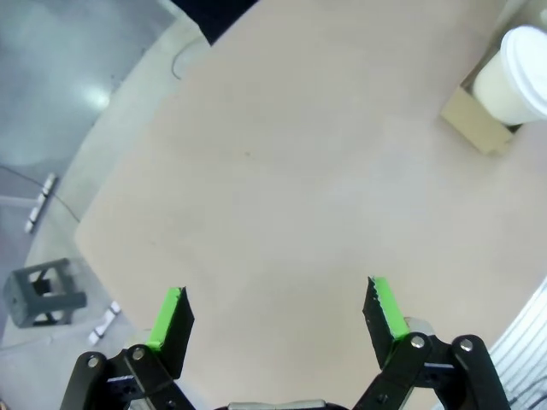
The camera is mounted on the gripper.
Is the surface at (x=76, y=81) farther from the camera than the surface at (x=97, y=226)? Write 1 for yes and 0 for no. 1
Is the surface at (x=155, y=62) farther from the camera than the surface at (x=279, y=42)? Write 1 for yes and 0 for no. 1
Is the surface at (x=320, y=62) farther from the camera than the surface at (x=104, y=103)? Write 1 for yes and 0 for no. 0
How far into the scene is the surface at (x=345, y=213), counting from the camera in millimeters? 380 mm or so.
